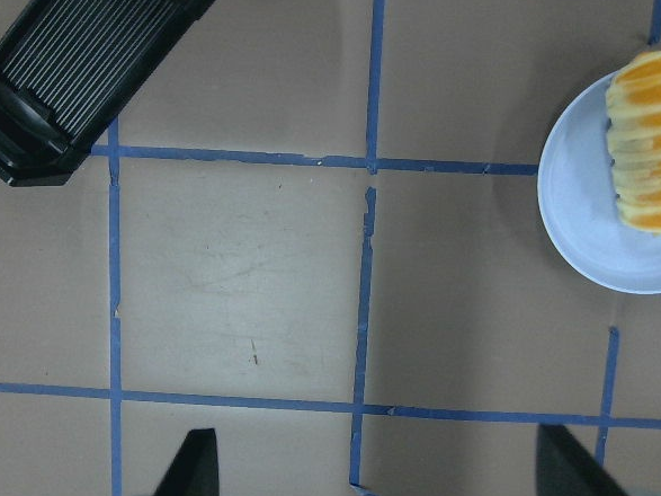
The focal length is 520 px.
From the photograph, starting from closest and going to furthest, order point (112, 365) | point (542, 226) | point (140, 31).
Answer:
point (140, 31) → point (542, 226) → point (112, 365)

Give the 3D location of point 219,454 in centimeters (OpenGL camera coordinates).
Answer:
(-11.2, -20.8, -52.4)

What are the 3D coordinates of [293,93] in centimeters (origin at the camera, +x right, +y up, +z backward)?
(-3.4, 14.0, -47.1)

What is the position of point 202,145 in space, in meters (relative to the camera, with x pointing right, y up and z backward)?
(-0.118, 0.094, -0.480)

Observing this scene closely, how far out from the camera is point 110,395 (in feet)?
1.703

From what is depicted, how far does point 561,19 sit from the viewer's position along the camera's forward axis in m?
0.454

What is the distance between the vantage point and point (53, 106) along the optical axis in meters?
0.461

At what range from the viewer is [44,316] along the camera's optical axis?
509mm

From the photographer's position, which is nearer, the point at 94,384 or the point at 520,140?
the point at 520,140

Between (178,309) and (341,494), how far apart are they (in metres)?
0.248

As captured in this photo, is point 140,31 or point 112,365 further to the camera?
point 112,365

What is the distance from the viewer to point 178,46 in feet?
1.532

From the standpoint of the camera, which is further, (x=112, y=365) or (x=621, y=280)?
(x=112, y=365)

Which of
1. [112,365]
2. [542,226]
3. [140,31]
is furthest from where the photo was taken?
[112,365]

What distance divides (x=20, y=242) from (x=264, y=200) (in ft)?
0.780

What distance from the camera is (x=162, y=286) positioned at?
1.645 feet

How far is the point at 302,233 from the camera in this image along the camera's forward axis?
49.0cm

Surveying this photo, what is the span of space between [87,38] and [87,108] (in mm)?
59

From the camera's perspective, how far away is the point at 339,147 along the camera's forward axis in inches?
18.76

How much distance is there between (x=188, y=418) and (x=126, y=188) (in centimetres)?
23.3

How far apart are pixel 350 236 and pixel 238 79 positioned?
17.5 cm

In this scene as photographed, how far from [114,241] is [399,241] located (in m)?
0.270

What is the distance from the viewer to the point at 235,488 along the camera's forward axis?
529mm
